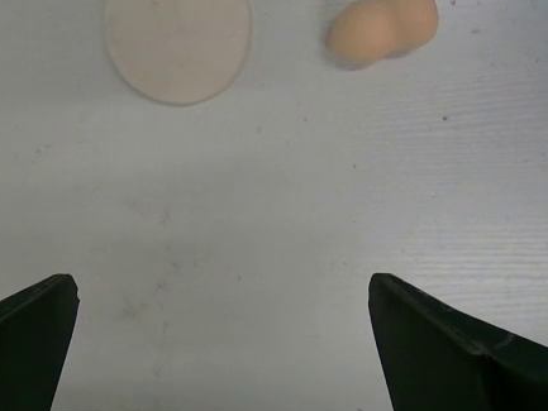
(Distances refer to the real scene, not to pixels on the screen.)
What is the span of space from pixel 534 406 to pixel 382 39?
226 millimetres

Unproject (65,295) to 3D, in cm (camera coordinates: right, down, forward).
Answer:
(-6.1, 2.6, 13.9)

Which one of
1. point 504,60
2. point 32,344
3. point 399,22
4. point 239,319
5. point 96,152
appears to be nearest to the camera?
point 32,344

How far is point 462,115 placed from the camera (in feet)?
0.980

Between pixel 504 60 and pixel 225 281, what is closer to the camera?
pixel 504 60

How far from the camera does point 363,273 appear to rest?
1.074 ft

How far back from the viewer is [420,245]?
320mm

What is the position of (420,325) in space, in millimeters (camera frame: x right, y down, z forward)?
(32, 27, 110)

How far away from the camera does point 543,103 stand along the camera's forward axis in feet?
0.964

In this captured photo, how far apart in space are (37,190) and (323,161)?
19.4 centimetres

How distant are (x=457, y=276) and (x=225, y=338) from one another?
161 mm

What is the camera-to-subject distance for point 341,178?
313mm

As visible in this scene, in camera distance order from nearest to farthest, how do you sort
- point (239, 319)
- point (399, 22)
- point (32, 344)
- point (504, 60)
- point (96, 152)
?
point (32, 344) → point (399, 22) → point (504, 60) → point (96, 152) → point (239, 319)

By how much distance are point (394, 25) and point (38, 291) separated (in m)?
0.215

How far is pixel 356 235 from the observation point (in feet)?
1.055

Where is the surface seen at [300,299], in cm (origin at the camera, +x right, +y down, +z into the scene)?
(1.8, 6.4, 33.6)

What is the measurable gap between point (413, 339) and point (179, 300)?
0.251 meters

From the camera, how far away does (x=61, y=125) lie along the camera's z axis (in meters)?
0.317

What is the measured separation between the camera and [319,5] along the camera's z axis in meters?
0.289

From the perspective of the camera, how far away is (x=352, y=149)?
1.011 feet

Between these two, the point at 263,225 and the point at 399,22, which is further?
the point at 263,225

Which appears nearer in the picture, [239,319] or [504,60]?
[504,60]
